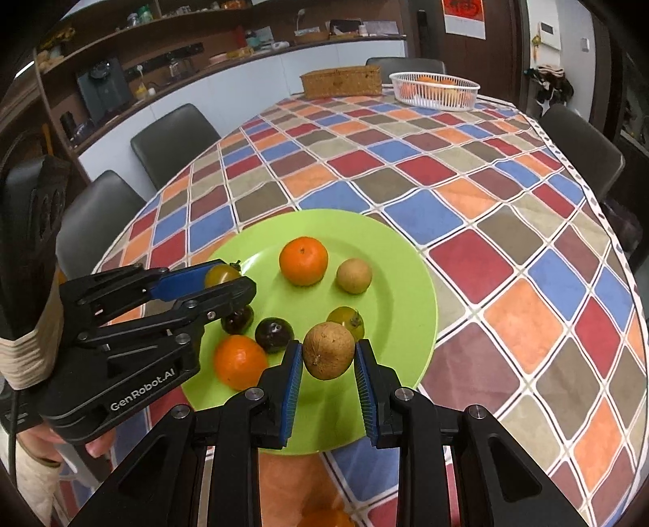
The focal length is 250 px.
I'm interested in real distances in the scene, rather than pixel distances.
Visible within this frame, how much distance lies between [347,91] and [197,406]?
84.6 cm

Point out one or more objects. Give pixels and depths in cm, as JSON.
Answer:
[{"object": "worktop", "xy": [507, 260], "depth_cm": 19.9}, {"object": "green plate", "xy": [406, 260], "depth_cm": 19.6}, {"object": "brown fruit", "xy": [329, 357], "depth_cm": 10.6}]

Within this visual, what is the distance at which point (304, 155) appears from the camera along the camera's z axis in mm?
385

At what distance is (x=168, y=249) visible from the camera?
0.30m

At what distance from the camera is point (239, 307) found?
0.467 ft

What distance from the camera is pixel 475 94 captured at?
43.7cm

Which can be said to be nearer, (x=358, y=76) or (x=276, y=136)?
(x=276, y=136)

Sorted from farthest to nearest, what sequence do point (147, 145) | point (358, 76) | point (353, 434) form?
point (147, 145)
point (358, 76)
point (353, 434)

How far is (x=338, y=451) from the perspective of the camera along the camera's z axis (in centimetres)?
13.5

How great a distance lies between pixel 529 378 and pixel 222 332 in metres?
0.25

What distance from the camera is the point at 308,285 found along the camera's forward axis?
8.10 inches

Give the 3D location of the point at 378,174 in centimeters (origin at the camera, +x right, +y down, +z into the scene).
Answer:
(6.7, -14.0, 31.0)

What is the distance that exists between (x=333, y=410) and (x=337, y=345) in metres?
0.06

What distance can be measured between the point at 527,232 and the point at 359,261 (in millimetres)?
206

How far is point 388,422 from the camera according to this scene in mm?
65

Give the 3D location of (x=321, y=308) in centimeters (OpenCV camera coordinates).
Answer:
(-0.6, 2.3, 19.9)

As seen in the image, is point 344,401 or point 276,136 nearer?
point 344,401

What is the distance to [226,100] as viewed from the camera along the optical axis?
1.03m
